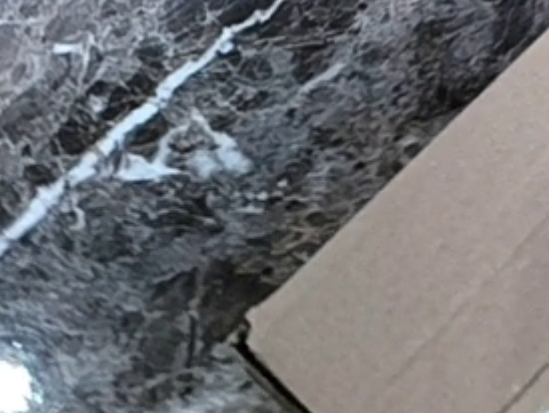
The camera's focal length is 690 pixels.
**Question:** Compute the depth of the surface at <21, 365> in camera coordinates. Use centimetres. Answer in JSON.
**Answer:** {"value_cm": 21.3}

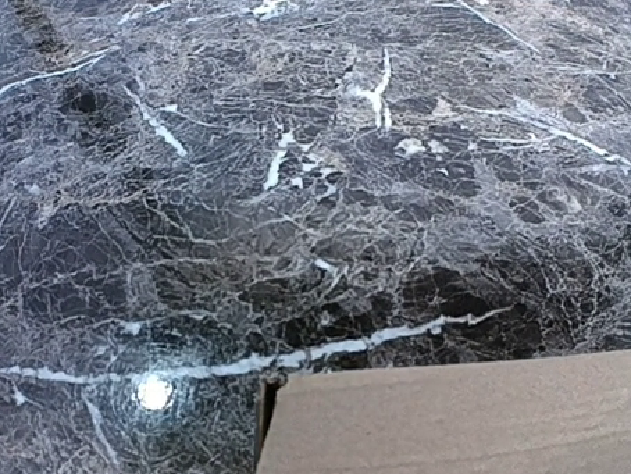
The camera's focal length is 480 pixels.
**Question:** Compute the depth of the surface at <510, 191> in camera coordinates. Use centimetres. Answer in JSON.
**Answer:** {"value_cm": 23.4}

